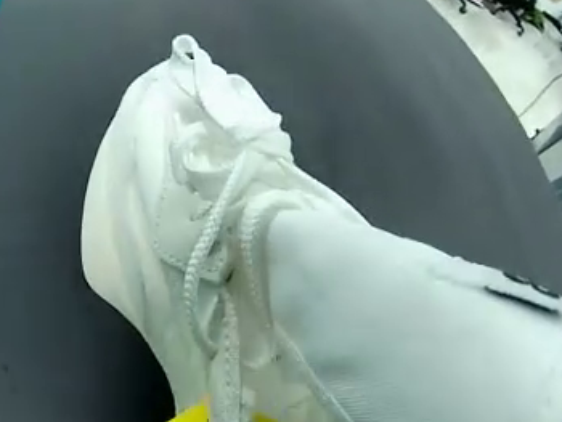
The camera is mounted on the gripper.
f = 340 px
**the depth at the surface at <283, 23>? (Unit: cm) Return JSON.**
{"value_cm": 33.5}

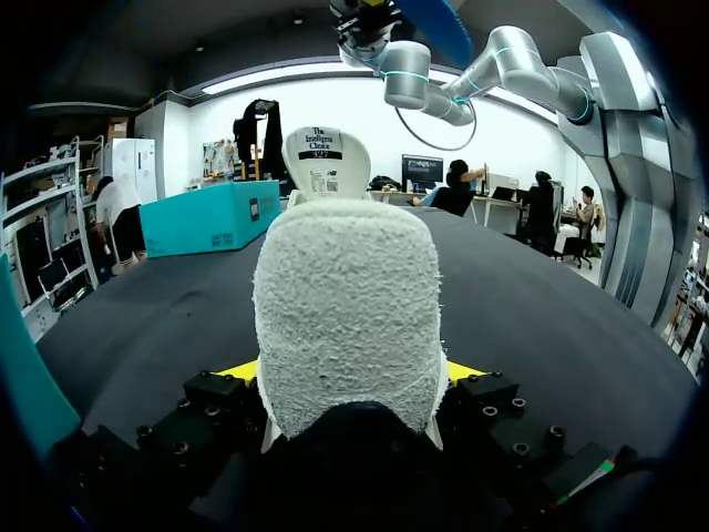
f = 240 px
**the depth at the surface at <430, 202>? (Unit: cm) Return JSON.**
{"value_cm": 205.0}

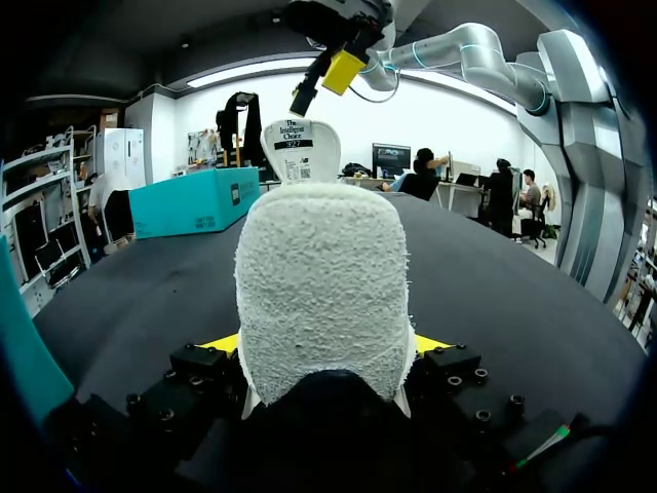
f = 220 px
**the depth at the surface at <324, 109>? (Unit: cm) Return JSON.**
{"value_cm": 268.4}

